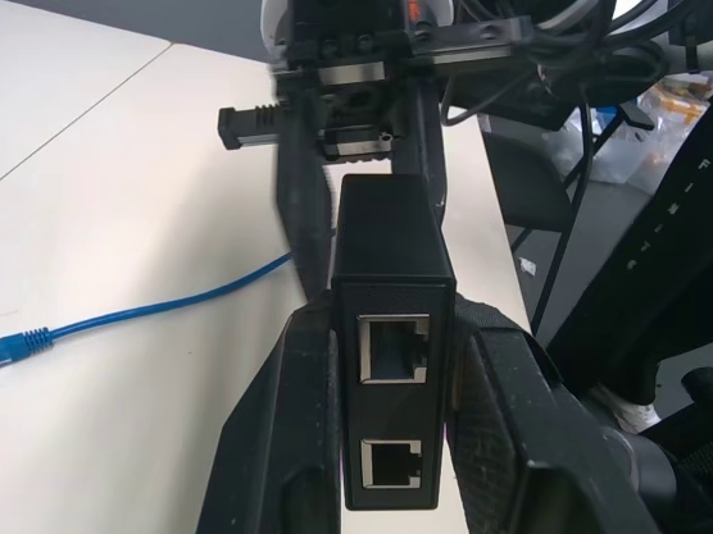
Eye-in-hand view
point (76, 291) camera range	0.276 meters
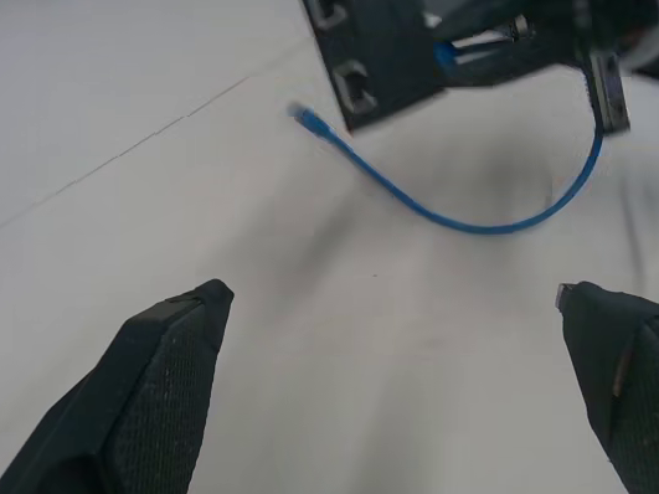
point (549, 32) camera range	0.195 meters
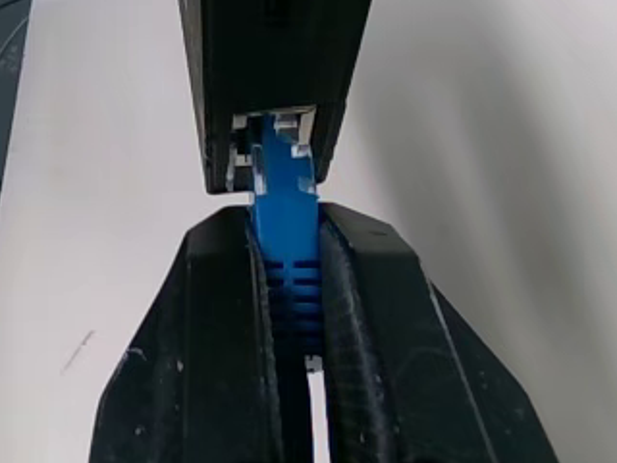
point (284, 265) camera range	0.087 meters
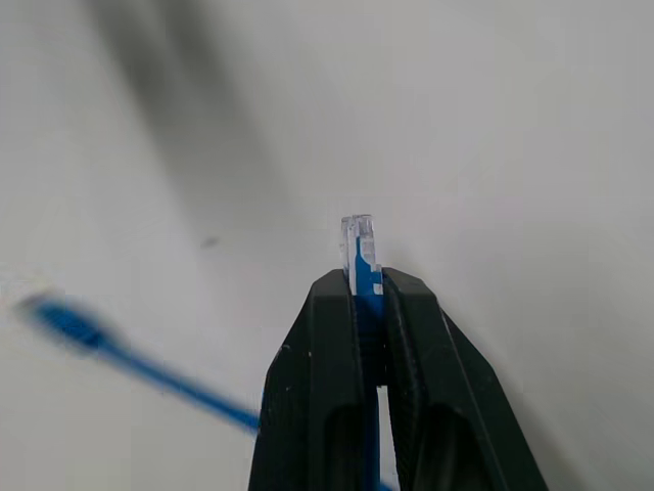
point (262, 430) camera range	0.060 meters
